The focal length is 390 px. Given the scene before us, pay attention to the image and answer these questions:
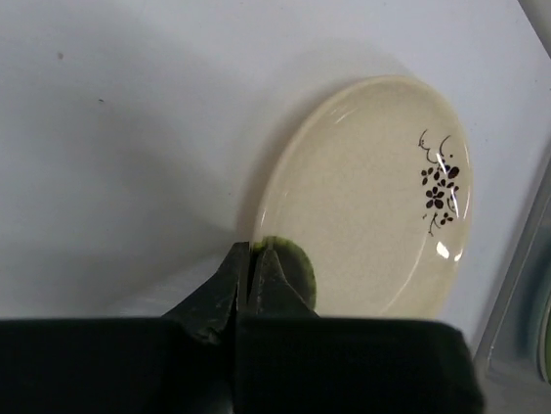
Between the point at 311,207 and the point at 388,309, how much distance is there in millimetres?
87

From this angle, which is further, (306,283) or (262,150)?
(306,283)

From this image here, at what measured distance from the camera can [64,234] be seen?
116 millimetres

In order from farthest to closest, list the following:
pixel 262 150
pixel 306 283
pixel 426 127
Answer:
pixel 426 127 → pixel 306 283 → pixel 262 150

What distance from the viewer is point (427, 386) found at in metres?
0.030

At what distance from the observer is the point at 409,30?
0.636ft

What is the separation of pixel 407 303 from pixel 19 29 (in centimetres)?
21.6

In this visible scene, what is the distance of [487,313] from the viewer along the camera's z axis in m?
0.306

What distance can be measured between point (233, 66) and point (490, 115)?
196mm

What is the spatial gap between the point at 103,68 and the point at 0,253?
0.202 ft

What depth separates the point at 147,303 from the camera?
13.6cm

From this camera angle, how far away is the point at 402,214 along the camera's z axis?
0.209 metres

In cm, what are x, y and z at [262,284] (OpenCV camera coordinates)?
(-0.4, 2.1, 10.2)

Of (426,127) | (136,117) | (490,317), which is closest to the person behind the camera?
(136,117)

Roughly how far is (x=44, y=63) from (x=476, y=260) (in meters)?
0.284

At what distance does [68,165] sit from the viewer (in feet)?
0.374

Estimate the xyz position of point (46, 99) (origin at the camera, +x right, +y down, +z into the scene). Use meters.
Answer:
(-0.065, -0.031, 0.108)

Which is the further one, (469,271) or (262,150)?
(469,271)

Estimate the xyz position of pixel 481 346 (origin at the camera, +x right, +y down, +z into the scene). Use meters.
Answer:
(0.167, 0.114, 0.309)

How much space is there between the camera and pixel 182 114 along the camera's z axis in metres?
0.132

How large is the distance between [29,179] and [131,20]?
0.057 meters

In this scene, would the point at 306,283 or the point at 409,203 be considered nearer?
the point at 306,283

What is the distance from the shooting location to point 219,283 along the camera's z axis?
102 mm
